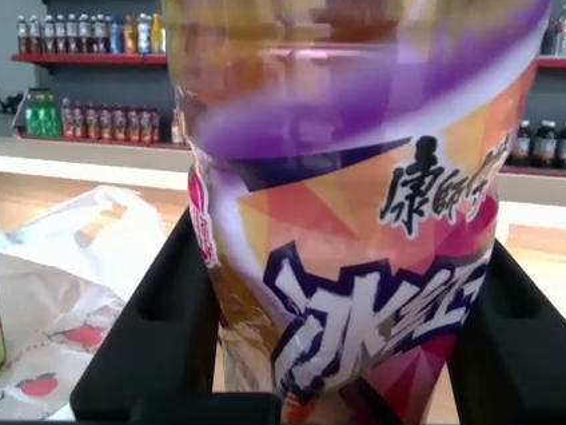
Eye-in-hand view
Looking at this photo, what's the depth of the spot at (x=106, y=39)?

The spot at (x=106, y=39) sits 1980 mm from the camera.

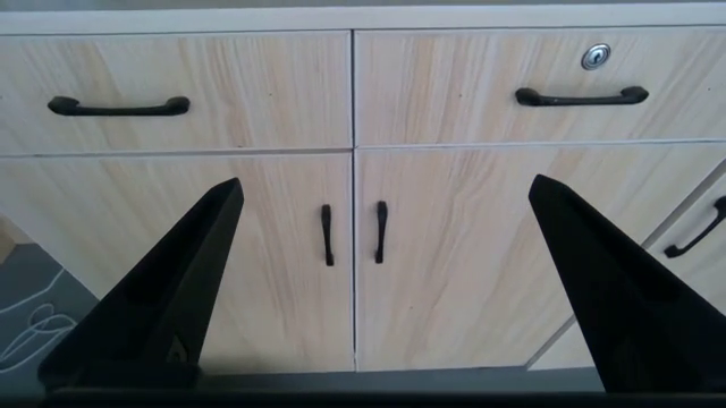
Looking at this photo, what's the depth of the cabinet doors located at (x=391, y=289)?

The cabinet doors located at (x=391, y=289) sits 691 mm from the camera.

